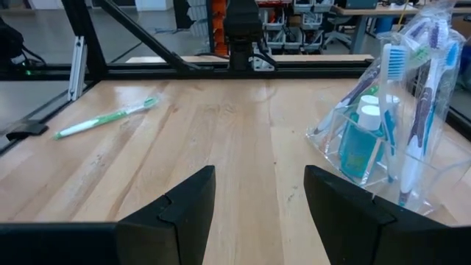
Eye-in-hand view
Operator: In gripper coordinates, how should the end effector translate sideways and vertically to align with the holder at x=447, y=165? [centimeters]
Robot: Right 27.5 cm, then down 9.8 cm.
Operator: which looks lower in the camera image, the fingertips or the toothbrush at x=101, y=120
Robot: The fingertips.
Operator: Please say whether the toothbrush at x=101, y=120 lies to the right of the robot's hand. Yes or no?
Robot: No.
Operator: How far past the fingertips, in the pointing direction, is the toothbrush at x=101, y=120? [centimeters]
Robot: 32.0 cm.
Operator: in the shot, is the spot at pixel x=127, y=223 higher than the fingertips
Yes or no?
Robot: No.
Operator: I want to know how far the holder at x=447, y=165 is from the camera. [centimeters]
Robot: 31.9 cm.
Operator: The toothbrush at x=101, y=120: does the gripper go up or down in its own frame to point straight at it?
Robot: Down.
